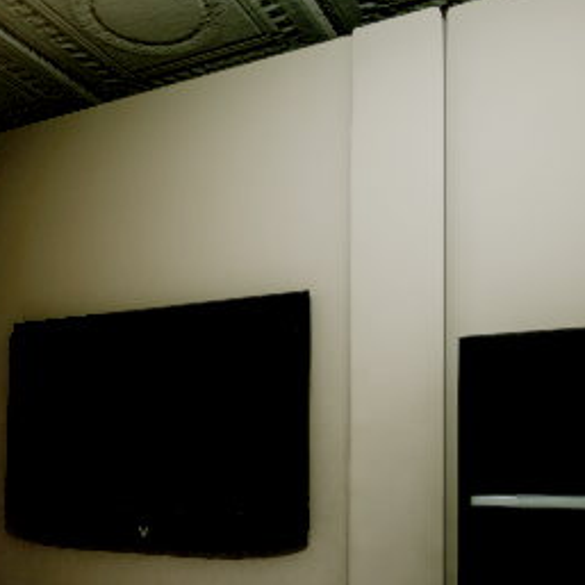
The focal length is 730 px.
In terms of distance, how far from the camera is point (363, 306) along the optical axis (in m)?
2.39

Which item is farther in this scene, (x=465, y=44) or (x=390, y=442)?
(x=465, y=44)

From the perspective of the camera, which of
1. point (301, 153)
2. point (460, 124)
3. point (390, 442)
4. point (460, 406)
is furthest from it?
point (301, 153)

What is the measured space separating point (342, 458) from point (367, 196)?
33.4 inches

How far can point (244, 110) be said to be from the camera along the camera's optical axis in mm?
2789

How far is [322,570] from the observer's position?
225 cm

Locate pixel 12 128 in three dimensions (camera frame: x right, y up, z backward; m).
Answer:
(-1.21, 0.67, -3.28)

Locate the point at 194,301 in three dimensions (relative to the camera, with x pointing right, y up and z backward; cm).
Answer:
(-36, -5, -270)

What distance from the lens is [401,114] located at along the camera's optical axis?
2494 mm

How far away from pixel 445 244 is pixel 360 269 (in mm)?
271

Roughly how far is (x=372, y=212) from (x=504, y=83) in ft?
1.74

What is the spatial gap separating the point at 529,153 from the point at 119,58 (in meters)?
1.46

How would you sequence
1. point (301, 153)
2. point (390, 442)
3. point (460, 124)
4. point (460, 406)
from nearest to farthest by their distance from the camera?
point (460, 406) < point (390, 442) < point (460, 124) < point (301, 153)

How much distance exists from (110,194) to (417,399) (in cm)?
150

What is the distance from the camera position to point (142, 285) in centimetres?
281

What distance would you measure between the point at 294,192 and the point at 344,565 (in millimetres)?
1273

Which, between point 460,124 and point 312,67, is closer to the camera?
point 460,124

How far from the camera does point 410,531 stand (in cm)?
214

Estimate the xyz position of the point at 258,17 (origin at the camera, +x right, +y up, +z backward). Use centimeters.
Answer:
(-12, 85, -257)

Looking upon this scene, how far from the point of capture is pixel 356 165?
2519 millimetres

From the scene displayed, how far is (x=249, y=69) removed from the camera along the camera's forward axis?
9.25 feet

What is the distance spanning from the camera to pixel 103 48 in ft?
8.97
